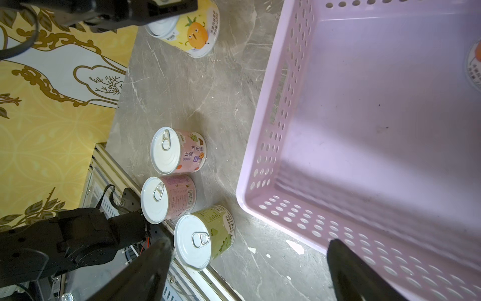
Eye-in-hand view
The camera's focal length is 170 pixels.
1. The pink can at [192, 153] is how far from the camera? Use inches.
approx. 11.4 inches
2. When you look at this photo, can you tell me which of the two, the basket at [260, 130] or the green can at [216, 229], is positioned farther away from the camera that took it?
the green can
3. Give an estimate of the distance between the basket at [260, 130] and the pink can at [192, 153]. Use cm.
approx. 15.1 centimeters
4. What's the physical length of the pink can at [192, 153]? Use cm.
approx. 9.8 centimeters
